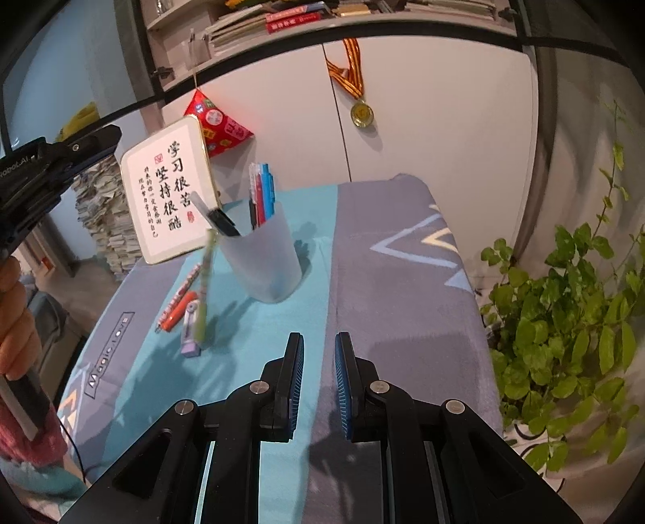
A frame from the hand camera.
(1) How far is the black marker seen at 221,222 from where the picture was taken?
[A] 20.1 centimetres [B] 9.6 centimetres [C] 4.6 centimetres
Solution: [A]
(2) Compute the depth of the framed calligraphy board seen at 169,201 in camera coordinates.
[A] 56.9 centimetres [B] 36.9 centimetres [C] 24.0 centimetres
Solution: [B]
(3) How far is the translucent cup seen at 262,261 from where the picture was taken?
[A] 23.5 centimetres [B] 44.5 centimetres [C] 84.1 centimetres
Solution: [A]
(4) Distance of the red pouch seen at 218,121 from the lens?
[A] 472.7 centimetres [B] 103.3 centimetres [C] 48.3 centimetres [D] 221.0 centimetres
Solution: [C]
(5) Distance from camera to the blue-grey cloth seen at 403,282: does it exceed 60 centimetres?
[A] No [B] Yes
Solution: [A]
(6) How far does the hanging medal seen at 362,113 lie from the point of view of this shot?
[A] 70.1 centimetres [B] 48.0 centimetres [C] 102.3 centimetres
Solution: [B]
